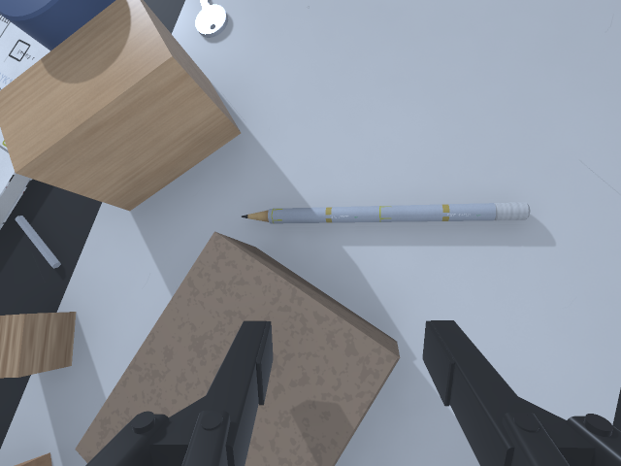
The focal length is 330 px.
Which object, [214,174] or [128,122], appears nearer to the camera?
[128,122]

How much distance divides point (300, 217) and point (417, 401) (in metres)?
0.107

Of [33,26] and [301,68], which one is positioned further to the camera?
[301,68]

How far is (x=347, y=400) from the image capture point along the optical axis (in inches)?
4.67

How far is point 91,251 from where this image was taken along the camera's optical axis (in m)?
0.216

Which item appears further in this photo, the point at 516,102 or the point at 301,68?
the point at 301,68

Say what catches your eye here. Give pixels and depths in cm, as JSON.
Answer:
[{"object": "box", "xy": [305, 370], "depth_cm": 12.4}, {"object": "key", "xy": [211, 19], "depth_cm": 22.6}, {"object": "block", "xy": [114, 111], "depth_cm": 14.9}, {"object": "pen", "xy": [396, 214], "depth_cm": 16.7}]

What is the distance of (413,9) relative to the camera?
196 millimetres

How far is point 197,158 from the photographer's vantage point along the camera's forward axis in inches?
8.10

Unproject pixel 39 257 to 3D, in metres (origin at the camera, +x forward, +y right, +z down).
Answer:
(0.228, -0.187, 0.017)

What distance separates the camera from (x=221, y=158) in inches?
8.14

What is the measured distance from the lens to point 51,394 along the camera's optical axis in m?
0.203

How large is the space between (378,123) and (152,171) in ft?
0.442

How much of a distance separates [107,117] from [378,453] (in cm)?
20.1

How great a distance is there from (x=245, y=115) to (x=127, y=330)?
0.495ft

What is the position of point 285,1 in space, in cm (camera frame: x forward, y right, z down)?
(21.8, -1.6, -15.3)

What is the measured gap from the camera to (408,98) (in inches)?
7.32

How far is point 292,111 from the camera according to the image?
0.661ft
